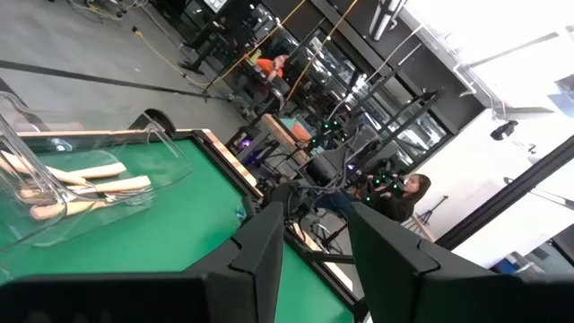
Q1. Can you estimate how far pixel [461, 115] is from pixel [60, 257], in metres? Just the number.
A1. 4.93

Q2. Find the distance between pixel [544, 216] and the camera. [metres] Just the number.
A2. 3.87

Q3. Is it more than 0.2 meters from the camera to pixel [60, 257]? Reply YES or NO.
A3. YES.

